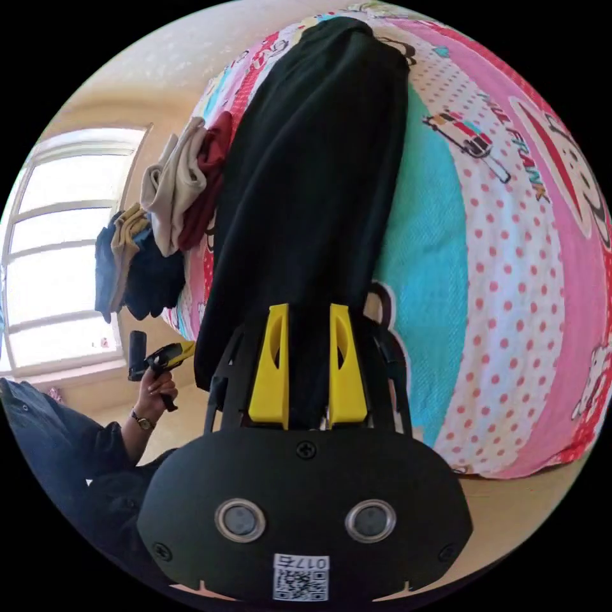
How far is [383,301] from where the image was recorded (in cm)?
15.5

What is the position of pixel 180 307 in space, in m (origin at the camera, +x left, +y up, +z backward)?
(0.432, 0.017, -0.521)

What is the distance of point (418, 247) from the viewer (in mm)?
131

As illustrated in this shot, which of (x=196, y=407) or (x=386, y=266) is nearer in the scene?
(x=386, y=266)

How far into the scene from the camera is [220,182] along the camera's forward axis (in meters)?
0.279

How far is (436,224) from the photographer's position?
11.9 centimetres

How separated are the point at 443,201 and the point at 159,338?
164.0 cm

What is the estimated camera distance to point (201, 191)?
10.86 inches

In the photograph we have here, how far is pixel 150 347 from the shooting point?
104.1 centimetres

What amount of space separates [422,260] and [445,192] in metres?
0.071

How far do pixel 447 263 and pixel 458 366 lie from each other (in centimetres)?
8.8

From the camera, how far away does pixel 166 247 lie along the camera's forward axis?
367mm

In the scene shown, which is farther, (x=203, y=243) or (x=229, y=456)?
(x=203, y=243)

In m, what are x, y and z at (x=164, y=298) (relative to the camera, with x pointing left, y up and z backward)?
(0.489, 0.048, -0.497)

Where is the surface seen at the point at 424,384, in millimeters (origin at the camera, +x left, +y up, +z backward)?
(-106, -64, -130)

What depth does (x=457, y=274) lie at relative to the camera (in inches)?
4.48

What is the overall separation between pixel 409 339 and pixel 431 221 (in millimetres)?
107

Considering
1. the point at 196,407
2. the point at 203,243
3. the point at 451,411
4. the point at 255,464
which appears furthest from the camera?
the point at 196,407

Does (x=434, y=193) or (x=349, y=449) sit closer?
(x=349, y=449)

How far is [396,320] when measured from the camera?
148 millimetres

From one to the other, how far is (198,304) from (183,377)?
49.66 inches

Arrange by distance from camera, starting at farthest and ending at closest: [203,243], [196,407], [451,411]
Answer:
[196,407], [203,243], [451,411]
